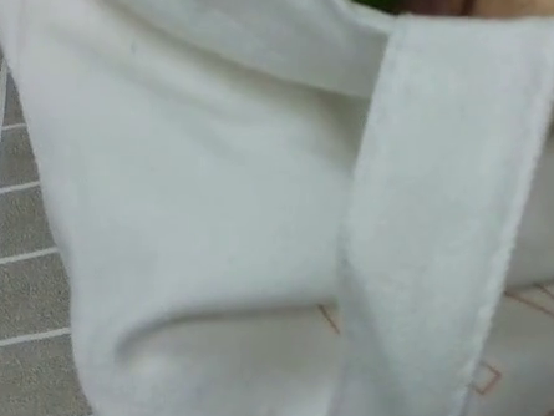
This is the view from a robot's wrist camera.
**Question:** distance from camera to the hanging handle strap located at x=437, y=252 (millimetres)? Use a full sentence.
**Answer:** The hanging handle strap located at x=437, y=252 has a depth from the camera of 121 millimetres.

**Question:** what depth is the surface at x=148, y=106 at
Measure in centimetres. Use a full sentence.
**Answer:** The surface at x=148, y=106 lies at roughly 16.4 centimetres from the camera.

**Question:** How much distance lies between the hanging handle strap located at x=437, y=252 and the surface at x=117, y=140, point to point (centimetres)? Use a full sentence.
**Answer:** The surface at x=117, y=140 lies at a distance from the hanging handle strap located at x=437, y=252 of about 6.2 centimetres.

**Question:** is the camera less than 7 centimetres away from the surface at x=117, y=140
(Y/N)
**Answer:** N

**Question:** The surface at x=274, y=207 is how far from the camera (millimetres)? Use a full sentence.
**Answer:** In camera coordinates, the surface at x=274, y=207 has a depth of 160 millimetres.

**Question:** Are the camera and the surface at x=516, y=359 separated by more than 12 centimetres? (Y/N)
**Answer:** Y

